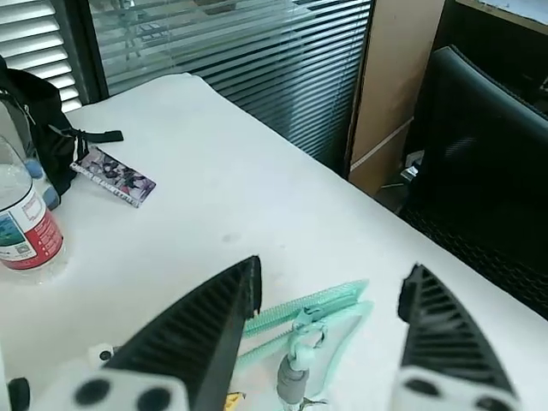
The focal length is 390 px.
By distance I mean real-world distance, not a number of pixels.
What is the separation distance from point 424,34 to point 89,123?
3.565ft

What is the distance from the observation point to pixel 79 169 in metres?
0.521

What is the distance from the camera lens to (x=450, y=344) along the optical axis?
0.281 ft

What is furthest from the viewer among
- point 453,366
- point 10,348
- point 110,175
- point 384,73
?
point 384,73

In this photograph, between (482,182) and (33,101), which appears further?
(482,182)

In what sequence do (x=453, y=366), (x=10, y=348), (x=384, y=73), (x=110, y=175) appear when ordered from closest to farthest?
(x=453, y=366) < (x=10, y=348) < (x=110, y=175) < (x=384, y=73)

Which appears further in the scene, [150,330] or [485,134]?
[485,134]

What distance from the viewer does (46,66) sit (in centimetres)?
62.1

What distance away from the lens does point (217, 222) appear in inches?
21.13

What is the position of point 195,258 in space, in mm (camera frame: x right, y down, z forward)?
(-111, 67, 492)

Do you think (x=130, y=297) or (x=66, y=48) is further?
(x=66, y=48)

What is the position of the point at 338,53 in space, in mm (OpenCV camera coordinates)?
(172, -467, 1188)

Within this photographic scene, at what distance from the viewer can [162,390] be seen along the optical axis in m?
0.074

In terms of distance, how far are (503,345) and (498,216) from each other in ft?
0.818

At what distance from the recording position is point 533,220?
58.2 cm

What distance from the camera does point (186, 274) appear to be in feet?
1.553

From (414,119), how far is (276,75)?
29.88 inches

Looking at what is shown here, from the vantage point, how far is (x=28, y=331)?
0.403 metres

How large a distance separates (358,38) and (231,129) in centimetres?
74.0

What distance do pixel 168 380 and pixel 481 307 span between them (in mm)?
505

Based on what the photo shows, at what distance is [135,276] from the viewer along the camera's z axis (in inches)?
18.22

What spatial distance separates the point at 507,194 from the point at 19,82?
2.262ft

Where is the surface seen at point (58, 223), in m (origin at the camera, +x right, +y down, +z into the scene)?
(-0.291, 0.022, 0.503)
